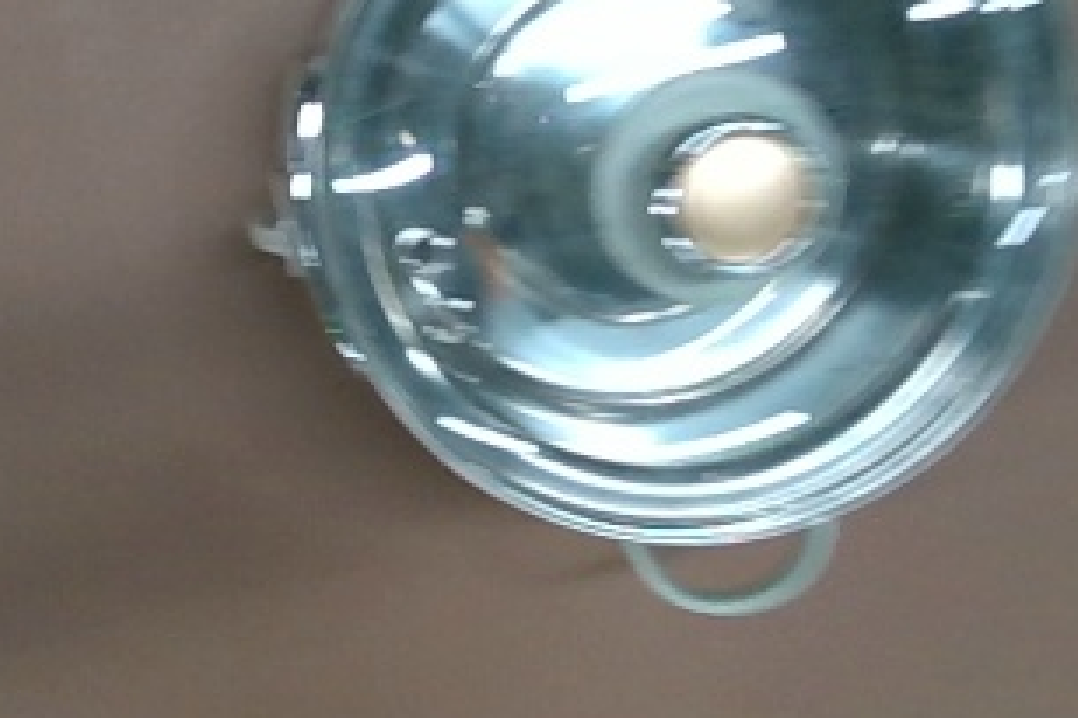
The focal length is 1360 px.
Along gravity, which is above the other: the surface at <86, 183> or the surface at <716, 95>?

the surface at <716, 95>

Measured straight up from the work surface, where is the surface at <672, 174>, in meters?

approximately 0.173 m

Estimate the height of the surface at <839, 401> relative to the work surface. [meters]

approximately 0.096 m

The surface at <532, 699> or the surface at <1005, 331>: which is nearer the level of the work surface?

the surface at <532, 699>

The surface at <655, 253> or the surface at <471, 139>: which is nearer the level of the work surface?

the surface at <471, 139>

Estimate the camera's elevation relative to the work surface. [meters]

approximately 0.553 m

